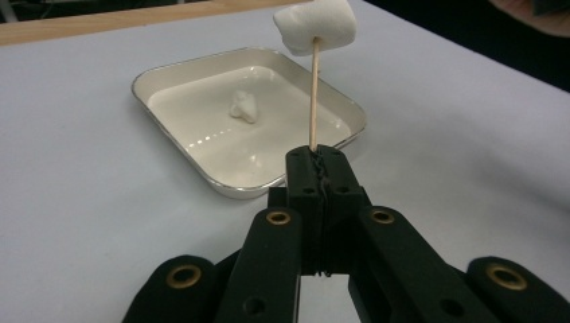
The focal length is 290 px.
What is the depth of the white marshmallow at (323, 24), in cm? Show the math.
Physical size ≈ 4.0 cm
Opposite edges: (283, 34), (353, 17)
Size in pixels = √((353 - 283)² + (34 - 17)²) = 72 px
Distance = focal length · physical size / size in pixels = 290 · 4.0 / 72 = 16.1 cm
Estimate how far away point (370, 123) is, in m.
0.27
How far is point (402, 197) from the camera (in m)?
0.21
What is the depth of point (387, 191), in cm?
21.7
